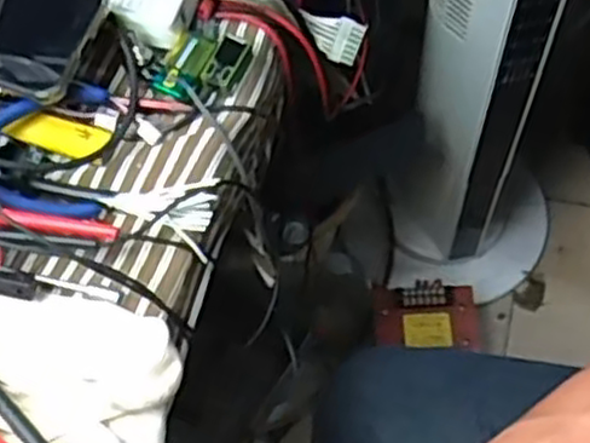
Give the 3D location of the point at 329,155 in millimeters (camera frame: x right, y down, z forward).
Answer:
(34, -62, 821)

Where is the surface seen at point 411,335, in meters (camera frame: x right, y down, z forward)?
(0.141, 0.137, 1.031)

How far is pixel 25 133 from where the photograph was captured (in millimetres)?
526

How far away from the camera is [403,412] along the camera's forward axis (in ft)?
2.064

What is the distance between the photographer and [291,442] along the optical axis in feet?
3.502

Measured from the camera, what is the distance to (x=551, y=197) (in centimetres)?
124.8

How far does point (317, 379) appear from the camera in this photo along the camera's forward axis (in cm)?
106.5

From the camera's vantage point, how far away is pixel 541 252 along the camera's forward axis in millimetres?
1195

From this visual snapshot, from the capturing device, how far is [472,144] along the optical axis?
927 millimetres

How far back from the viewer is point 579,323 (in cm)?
116.1

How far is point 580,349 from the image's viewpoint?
3.777ft

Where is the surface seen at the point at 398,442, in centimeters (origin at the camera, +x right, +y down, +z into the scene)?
(7.5, 15.9, 62.0)
